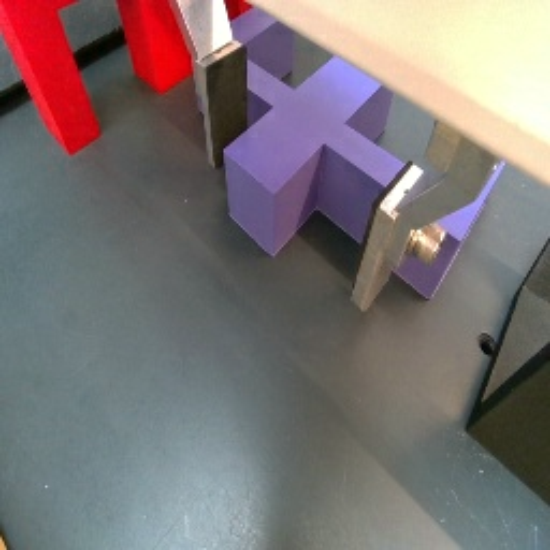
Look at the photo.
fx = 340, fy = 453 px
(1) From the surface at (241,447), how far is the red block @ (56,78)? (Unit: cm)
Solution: ~16.3 centimeters
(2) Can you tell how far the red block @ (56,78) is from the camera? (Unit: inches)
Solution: ~6.6 inches
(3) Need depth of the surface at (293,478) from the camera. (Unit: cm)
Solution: ~11.5 centimeters
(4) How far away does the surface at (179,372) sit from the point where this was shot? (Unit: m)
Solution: ~0.132 meters
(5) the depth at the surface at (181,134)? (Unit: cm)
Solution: ~19.8 centimeters
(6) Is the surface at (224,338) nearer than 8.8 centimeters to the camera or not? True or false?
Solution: False
